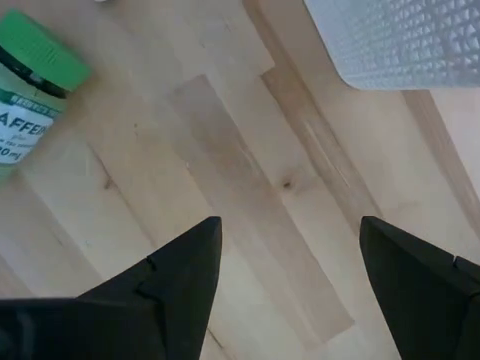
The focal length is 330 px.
How far ahead of the fingertips, in the direction they point, is the green bottle seen at (0, 110)?
A. 4.8 in
B. 1.7 in
C. 1.0 in
D. 2.8 in
D
From the wrist camera view, is the green bottle seen at (0, 110) on the gripper's left side?
A. No
B. Yes
B
Given the wrist camera frame, should the end effector be moved up or down to point directly at the green bottle seen at (0, 110)?
A. down
B. up
B
